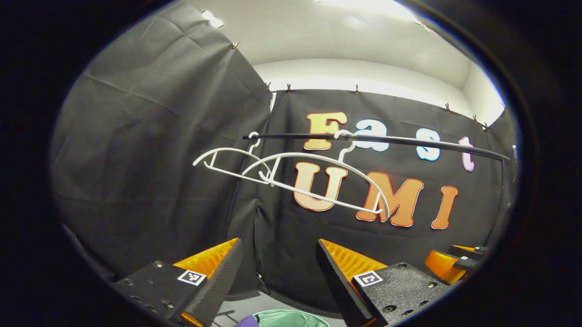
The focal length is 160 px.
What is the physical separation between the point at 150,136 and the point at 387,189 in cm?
108.7

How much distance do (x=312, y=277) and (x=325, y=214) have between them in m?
0.466

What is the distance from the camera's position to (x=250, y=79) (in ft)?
2.798

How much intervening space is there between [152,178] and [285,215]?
72.8 centimetres

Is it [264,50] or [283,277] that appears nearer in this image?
[283,277]

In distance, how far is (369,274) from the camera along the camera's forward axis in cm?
7.0

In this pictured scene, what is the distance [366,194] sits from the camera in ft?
2.448

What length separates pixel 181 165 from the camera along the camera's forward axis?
0.493 m

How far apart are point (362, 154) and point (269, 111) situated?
0.752m

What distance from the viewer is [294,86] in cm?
126.2

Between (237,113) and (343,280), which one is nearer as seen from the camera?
(343,280)

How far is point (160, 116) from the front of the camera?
373mm

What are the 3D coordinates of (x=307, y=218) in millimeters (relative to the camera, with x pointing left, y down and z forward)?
(-94, 349, 825)

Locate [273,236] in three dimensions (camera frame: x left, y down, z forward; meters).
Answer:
(0.100, 0.508, 0.858)

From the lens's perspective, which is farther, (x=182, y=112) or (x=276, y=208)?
(x=276, y=208)

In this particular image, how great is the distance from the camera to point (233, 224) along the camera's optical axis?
72.3cm

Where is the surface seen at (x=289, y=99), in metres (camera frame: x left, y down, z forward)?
(0.009, -0.547, 1.091)

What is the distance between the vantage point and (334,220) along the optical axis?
2.541ft

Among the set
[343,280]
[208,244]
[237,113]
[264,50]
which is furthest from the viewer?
[264,50]

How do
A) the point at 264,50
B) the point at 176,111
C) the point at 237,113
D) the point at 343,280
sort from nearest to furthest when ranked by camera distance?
1. the point at 343,280
2. the point at 176,111
3. the point at 237,113
4. the point at 264,50

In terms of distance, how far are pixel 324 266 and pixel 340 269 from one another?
0.028 metres

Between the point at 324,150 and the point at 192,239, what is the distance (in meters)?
0.885

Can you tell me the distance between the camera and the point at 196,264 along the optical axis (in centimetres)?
7.9
